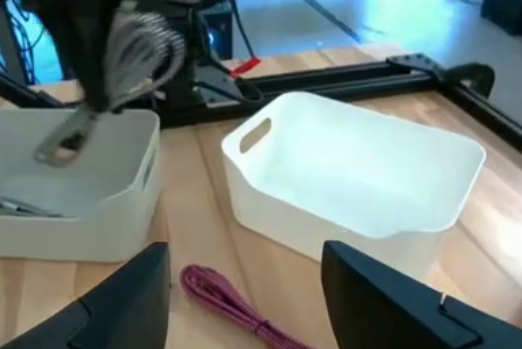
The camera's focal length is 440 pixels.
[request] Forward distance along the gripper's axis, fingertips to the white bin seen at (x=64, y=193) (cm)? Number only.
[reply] 33.0
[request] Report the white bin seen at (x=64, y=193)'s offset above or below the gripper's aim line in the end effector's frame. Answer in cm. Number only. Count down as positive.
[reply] 10.8
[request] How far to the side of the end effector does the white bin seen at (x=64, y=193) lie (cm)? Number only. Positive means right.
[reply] -16.7
